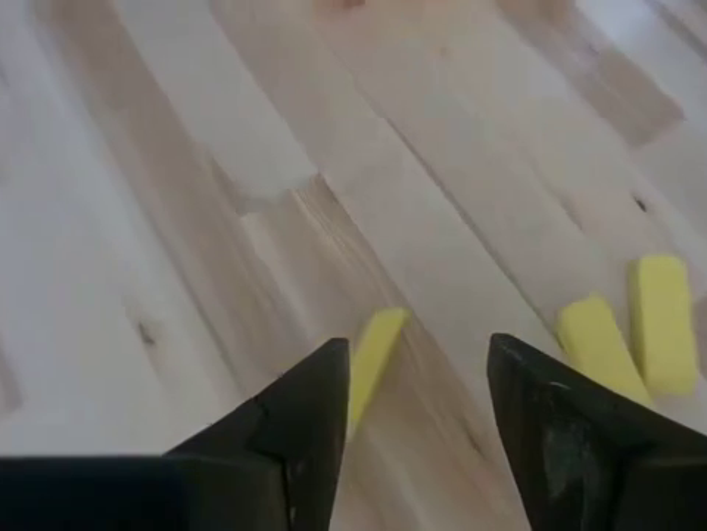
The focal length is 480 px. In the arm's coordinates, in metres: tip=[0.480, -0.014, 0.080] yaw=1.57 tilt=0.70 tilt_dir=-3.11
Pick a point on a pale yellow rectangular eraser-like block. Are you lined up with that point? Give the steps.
Pale yellow rectangular eraser-like block: at (385, 325)
Where the gripper would land if lowered straight down: (413, 394)
Gap right in the image ≈ -0.011 m
Gap up in the image ≈ 0.027 m
Image right, in the arm's axes = (cos(yaw), sin(yaw)) = (cos(1.57), sin(1.57)) = (0.001, 1.000)
Image up, in the arm's axes = (-sin(yaw), cos(yaw)) = (-1.000, 0.001)
Move = gap right * image right + gap up * image up = -0.011 * (0.001, 1.000) + 0.027 * (-1.000, 0.001) = (-0.027, -0.011) m
New position = tip + move = (0.480, -0.014) + (-0.027, -0.011) = (0.453, -0.025) m
Distance to move = sqrt((-0.027)^2 + (-0.011)^2) = 0.029 m
Lined up (within 0.02 m)? 0.029 >= 0.02, so no
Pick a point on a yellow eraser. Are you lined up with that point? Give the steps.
Yellow eraser: at (660, 292)
Where the gripper would land if lowered straight down: (413, 394)
Gap right in the image ≈ 0.108 m
Gap up in the image ≈ 0.042 m
Image right, in the arm's axes = (cos(yaw), sin(yaw)) = (cos(1.57), sin(1.57)) = (0.001, 1.000)
Image up, in the arm's axes = (-sin(yaw), cos(yaw)) = (-1.000, 0.001)
Move = gap right * image right + gap up * image up = 0.108 * (0.001, 1.000) + 0.042 * (-1.000, 0.001) = (-0.042, 0.108) m
New position = tip + move = (0.480, -0.014) + (-0.042, 0.108) = (0.438, 0.094) m
Distance to move = sqrt((-0.042)^2 + 0.108^2) = 0.116 m
Lined up (within 0.02 m)? 0.116 >= 0.02, so no
